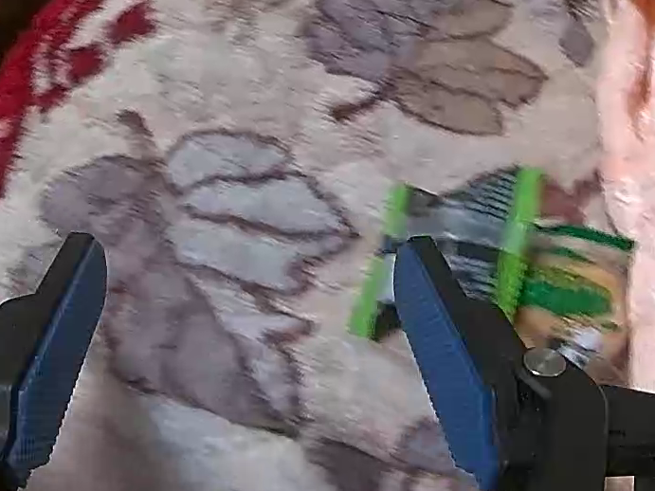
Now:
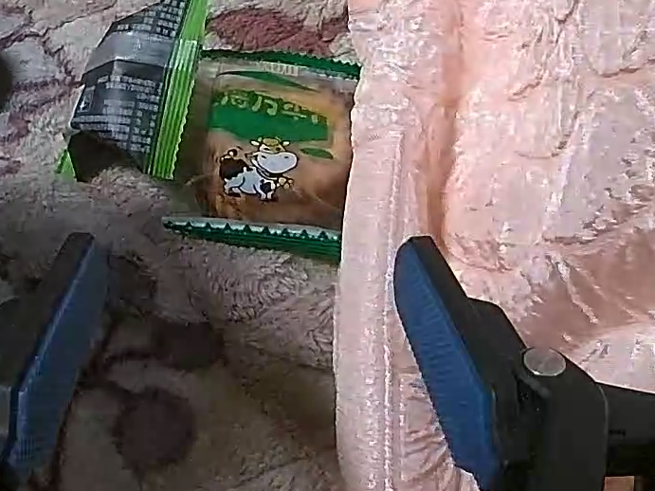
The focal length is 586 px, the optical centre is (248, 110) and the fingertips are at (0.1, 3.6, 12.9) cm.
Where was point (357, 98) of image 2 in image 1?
[636, 275]
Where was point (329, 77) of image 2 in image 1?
[605, 249]
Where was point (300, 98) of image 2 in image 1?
[588, 271]
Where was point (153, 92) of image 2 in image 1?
[490, 274]
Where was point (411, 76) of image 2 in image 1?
out of view
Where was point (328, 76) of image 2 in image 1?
[605, 249]
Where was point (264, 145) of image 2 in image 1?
[573, 321]
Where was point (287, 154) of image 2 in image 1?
[591, 329]
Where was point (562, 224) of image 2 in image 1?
out of view
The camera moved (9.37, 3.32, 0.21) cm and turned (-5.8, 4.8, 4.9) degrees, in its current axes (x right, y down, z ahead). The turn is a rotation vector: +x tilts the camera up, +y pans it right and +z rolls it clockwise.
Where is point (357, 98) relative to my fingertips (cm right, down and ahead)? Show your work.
Match in image 1: (636, 275)
Lens distortion: too large to triangulate
Depth ~ 18.2 cm
Right of the camera = (x - centre x) * depth / focal length = (357 - 248) * 18.2 / 586 = 3.4 cm
Down from the camera = (y - centre y) * depth / focal length = (98 - 110) * 18.2 / 586 = -0.4 cm
Offset = (right, down, depth) - fingertips = (3.4, -0.4, 18.2) - (0.1, 3.6, 12.9) = (3.3, -4.0, 5.3) cm
Is that point where the fingertips would close? no
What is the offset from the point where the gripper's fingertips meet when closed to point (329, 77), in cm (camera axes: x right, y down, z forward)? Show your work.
Match in image 1: (605, 249)
Lens distortion: too large to triangulate
Depth ~ 19.7 cm
Right of the camera = (x - centre x) * depth / focal length = (329 - 248) * 19.7 / 586 = 2.7 cm
Down from the camera = (y - centre y) * depth / focal length = (77 - 110) * 19.7 / 586 = -1.1 cm
Offset = (right, down, depth) - fingertips = (2.7, -1.1, 19.7) - (0.1, 3.6, 12.9) = (2.6, -4.7, 6.8) cm
Is that point where the fingertips would close? no
